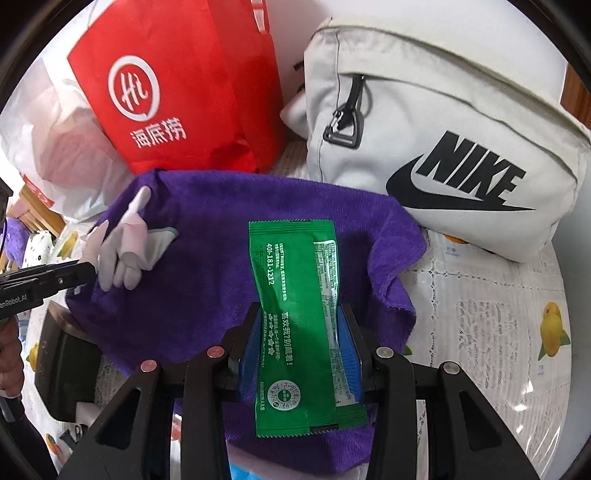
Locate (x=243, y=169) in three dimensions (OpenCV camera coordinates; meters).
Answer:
(-0.061, -0.087, 0.226)

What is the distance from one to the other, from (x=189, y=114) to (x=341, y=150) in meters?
0.15

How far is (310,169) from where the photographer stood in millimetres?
215

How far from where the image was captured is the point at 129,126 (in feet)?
0.61

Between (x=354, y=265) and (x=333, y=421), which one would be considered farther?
(x=354, y=265)

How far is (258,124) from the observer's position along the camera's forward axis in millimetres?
207

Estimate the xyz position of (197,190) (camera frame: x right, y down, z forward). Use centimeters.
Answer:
(-11.7, -6.9, 23.5)

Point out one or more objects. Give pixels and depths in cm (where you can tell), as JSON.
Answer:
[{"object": "fruit-print cloth", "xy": [491, 314], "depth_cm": 14.6}, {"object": "glove", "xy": [125, 243], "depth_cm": 15.6}, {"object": "dark box", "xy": [66, 362]}, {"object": "purple towel", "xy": [207, 240], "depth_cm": 21.3}, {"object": "green sachet", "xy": [295, 295], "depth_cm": 11.8}, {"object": "grey Nike pouch", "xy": [443, 140], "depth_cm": 12.8}]

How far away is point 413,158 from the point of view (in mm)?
146

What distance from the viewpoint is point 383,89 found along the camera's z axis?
13.1cm

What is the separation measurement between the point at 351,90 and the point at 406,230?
0.12 metres

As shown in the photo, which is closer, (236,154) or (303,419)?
(303,419)

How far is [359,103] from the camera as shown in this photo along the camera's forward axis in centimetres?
14.9

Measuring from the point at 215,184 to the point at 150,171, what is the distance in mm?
115

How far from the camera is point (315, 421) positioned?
0.271 feet

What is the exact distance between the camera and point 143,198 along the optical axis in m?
0.22

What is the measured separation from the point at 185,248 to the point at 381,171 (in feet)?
0.64

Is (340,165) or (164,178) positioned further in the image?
(164,178)
